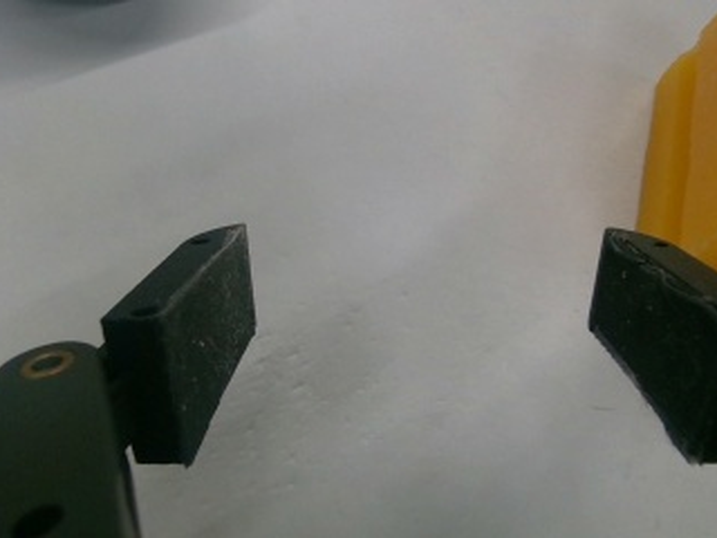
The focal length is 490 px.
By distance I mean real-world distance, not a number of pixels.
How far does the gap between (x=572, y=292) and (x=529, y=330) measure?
0.022 meters

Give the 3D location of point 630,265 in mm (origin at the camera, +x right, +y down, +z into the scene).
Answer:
(52, -1, 89)

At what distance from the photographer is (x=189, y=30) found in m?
0.185

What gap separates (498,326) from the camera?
147 millimetres

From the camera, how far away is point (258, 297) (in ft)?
0.475

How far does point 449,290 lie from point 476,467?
5.2 centimetres

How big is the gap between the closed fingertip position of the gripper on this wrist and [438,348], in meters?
0.047

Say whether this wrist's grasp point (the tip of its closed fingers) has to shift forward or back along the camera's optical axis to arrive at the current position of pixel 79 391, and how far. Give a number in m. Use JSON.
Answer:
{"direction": "back", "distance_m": 0.041}

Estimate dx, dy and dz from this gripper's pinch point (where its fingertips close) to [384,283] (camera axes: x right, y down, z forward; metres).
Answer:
(-0.004, 0.009, 0.043)

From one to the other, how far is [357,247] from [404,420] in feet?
0.178

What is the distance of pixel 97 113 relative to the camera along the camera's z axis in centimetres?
16.6

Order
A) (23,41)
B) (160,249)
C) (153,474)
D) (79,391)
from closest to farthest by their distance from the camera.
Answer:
(79,391) → (153,474) → (160,249) → (23,41)

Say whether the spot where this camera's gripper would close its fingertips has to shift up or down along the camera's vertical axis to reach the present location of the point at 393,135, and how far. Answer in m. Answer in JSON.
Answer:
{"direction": "up", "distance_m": 0.043}

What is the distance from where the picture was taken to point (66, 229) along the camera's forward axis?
0.148 metres

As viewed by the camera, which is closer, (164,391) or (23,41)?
(164,391)

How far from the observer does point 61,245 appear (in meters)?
0.146

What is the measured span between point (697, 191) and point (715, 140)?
1.6cm

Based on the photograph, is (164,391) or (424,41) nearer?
(164,391)

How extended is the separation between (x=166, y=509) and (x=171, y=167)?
100 mm

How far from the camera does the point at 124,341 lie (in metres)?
0.072

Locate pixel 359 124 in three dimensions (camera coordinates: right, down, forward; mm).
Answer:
(1, -52, 174)

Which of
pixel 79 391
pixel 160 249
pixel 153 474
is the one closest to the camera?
pixel 79 391

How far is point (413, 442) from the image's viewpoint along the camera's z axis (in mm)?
131

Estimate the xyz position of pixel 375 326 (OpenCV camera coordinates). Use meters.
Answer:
(0.005, 0.017, 0.144)

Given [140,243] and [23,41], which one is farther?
[23,41]

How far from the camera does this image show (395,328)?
0.144 meters
